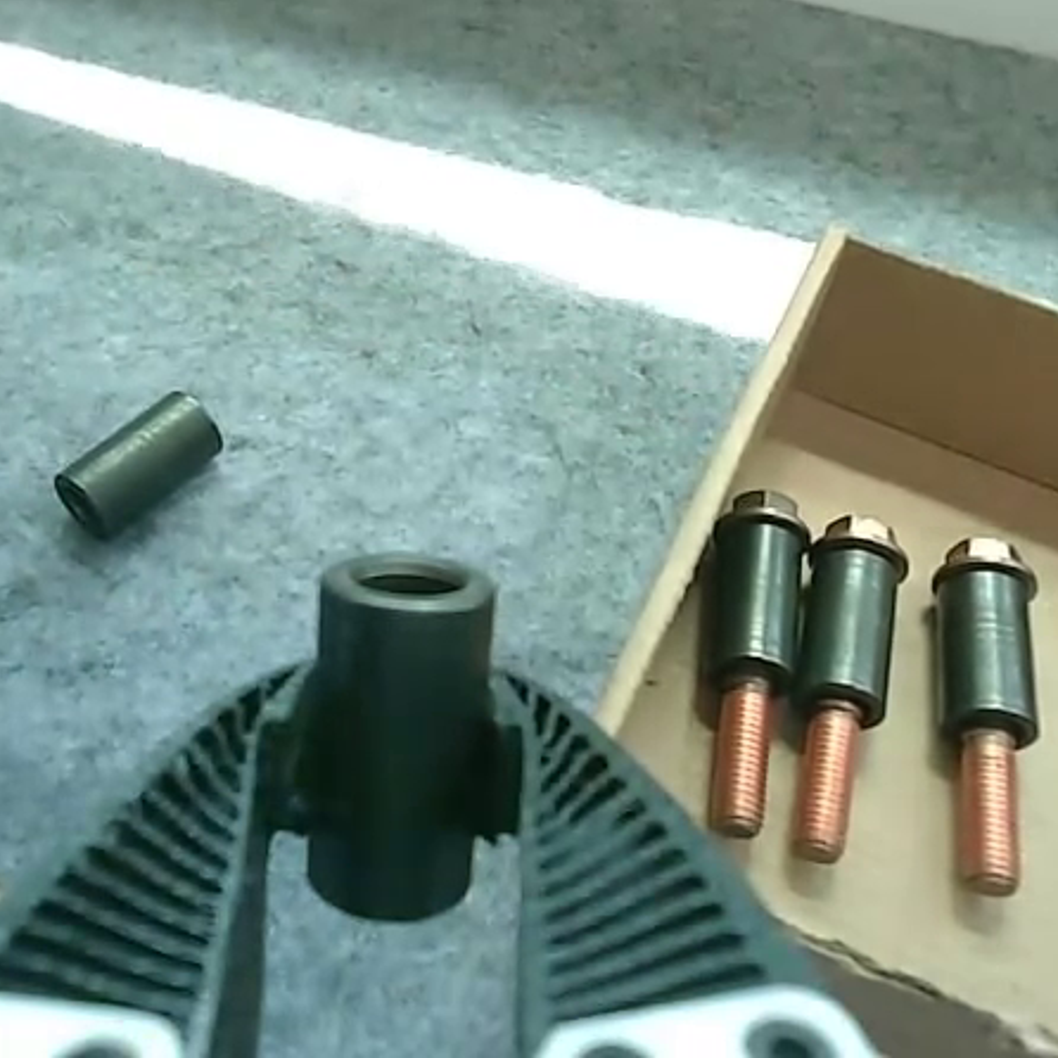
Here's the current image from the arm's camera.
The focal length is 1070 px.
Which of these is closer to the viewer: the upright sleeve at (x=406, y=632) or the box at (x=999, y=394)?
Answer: upright sleeve
